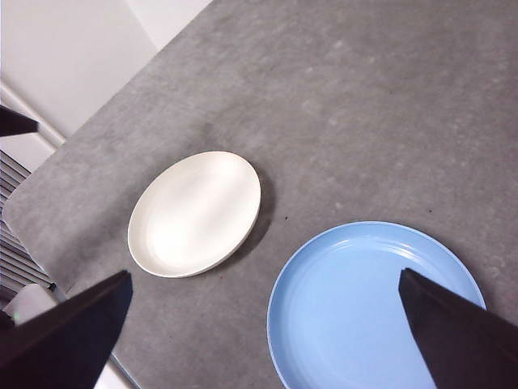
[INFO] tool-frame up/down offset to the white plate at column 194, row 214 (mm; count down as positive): 143
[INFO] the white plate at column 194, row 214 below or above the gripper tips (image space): above
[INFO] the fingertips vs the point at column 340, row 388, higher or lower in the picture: higher
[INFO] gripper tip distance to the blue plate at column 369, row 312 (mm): 275
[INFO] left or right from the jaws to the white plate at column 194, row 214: left
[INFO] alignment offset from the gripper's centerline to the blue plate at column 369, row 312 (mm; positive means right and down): 103, 169
